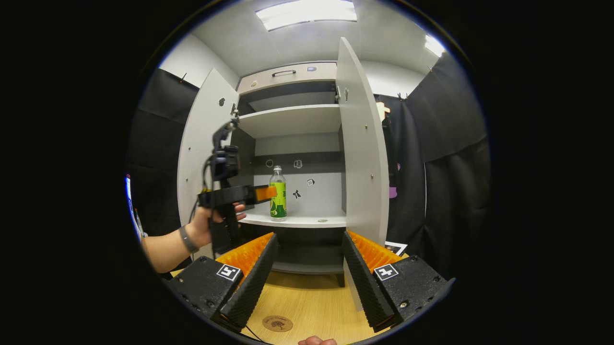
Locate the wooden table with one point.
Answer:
[312,297]

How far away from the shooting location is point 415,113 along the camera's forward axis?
0.77 meters

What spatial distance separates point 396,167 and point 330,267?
0.86m

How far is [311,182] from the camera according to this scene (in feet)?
2.62

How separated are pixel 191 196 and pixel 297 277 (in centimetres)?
56.0

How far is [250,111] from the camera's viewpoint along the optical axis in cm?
64.7

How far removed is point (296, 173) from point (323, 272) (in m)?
0.59

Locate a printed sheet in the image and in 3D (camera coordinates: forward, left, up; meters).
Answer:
(396,248), at (0.488, -0.405, -0.330)

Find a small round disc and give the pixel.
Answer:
[322, 221]

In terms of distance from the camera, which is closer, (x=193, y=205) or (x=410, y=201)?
(x=193, y=205)

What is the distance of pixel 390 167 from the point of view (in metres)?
0.89

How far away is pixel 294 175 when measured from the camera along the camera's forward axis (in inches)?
31.94

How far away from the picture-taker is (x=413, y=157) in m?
0.86

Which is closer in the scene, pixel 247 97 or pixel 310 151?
pixel 247 97

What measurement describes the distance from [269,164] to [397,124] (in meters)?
1.00

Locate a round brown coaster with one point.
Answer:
[277,322]

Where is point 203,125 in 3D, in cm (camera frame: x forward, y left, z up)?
(33.9, 34.5, 22.0)

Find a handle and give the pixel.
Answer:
[284,73]

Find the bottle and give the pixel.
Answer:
(280, 198)

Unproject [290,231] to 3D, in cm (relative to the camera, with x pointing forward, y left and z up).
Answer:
(71.5, 8.7, -27.7)

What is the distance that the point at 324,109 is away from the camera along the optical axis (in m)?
0.47

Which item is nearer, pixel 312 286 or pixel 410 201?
pixel 312 286

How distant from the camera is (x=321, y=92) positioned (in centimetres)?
53.7
